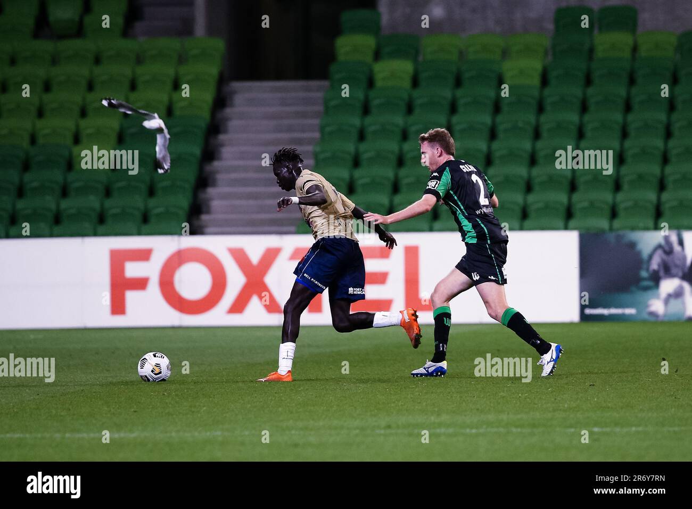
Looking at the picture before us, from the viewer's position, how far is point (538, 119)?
57.2 feet

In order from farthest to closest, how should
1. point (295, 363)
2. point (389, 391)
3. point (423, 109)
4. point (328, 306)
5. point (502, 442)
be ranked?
point (423, 109)
point (328, 306)
point (295, 363)
point (389, 391)
point (502, 442)

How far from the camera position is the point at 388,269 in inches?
559

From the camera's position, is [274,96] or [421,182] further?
[274,96]

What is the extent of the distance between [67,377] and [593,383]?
4366mm

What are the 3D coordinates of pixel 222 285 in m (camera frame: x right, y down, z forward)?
(-1.75, 0.43, 14.45)

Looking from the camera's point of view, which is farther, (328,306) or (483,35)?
(483,35)

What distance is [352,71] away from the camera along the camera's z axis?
18641 mm

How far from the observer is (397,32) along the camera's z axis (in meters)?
20.6

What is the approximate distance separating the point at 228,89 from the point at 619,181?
25.7 feet

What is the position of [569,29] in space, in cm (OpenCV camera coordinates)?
(421, -424, 1928)

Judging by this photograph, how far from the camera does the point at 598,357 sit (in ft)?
31.8

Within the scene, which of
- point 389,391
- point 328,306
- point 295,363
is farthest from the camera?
point 328,306

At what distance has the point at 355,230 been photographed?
13.9 m

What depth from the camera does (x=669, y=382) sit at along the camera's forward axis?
24.8 ft

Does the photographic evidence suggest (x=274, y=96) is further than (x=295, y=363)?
Yes

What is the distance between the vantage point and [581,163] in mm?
16250

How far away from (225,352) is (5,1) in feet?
42.8

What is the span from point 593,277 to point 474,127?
12.9ft

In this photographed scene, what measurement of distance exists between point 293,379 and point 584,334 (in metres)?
5.42

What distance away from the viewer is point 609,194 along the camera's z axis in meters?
15.5

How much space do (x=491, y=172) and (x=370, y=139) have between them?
227 centimetres

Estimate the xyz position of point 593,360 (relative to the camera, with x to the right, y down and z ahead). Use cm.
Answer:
(228, 98, 941)
